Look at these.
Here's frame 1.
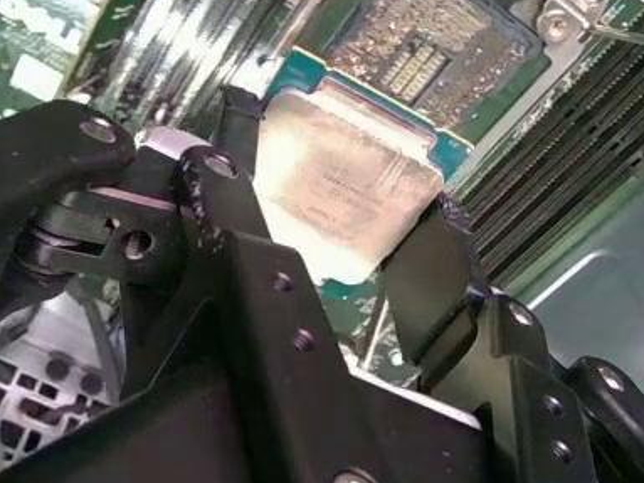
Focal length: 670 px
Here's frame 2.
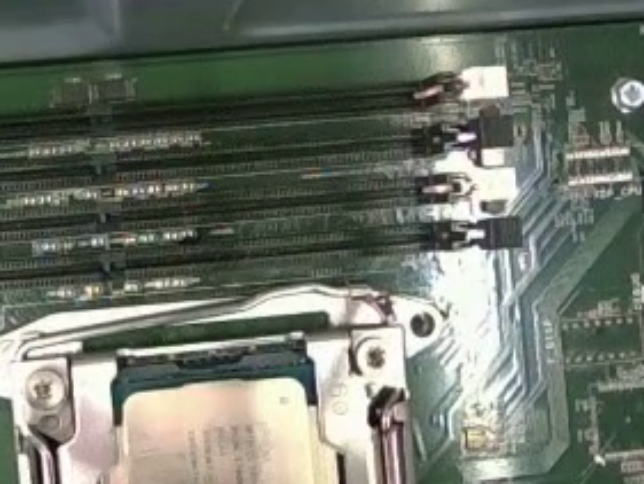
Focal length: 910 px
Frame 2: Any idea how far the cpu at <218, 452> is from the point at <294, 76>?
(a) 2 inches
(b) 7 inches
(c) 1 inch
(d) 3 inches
(d)
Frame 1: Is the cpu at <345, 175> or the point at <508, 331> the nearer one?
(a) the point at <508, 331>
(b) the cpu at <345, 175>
(a)
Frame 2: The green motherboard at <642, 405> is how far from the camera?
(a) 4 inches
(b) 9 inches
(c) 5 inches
(b)
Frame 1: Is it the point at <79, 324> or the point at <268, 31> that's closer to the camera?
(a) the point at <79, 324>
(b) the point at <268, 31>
(b)
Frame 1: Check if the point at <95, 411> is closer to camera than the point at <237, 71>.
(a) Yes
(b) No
(b)
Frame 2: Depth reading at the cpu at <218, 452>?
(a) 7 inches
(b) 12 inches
(a)
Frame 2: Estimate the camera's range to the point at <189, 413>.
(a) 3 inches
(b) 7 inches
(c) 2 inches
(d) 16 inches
(b)
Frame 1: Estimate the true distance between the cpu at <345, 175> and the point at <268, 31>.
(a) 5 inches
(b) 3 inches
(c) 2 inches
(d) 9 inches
(b)
